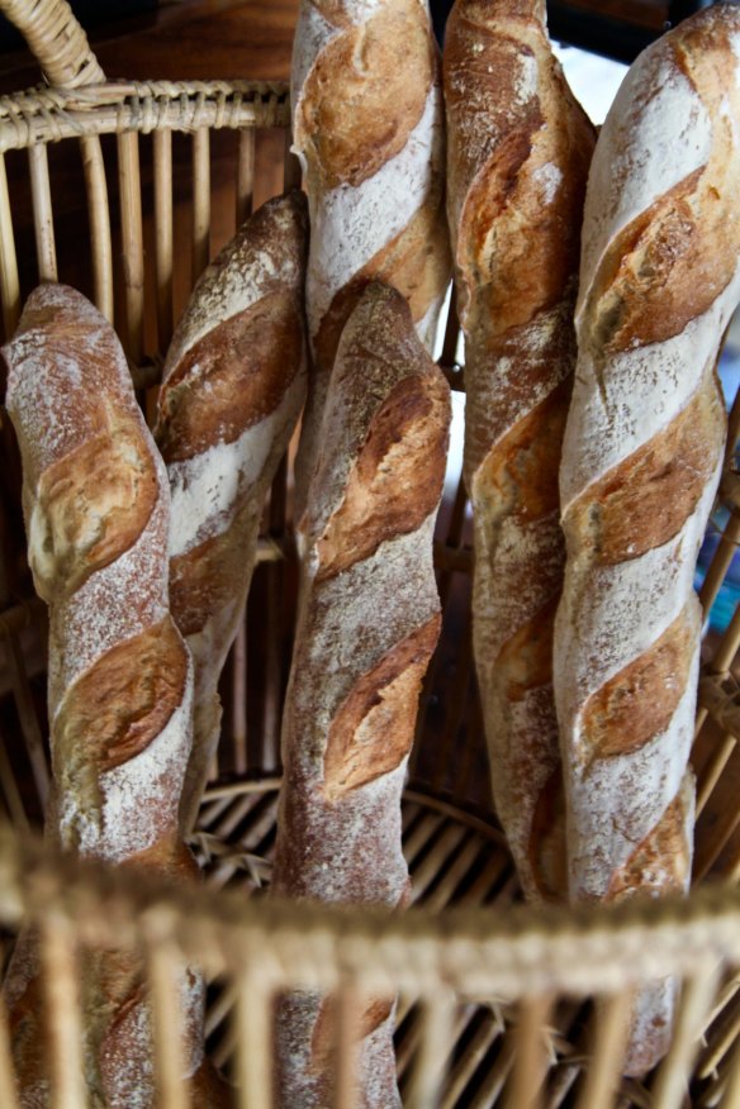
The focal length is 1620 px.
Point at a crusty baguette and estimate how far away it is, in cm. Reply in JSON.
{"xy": [231, 441], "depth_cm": 85.0}
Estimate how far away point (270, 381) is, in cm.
85.7
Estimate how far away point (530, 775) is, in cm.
86.5
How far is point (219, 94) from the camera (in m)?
0.872
